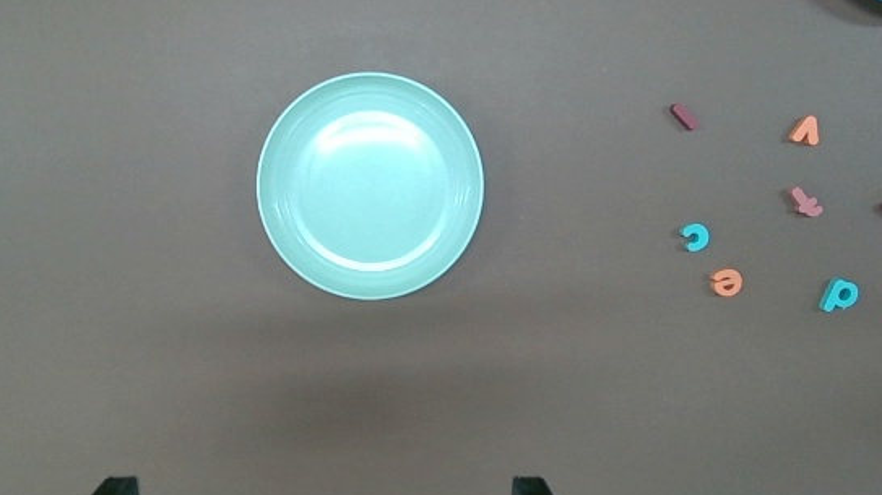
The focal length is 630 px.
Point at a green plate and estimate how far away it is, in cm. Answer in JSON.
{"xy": [371, 180], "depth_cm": 56.4}
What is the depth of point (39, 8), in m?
0.558
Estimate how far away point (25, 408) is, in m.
0.604
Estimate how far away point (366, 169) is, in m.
0.563
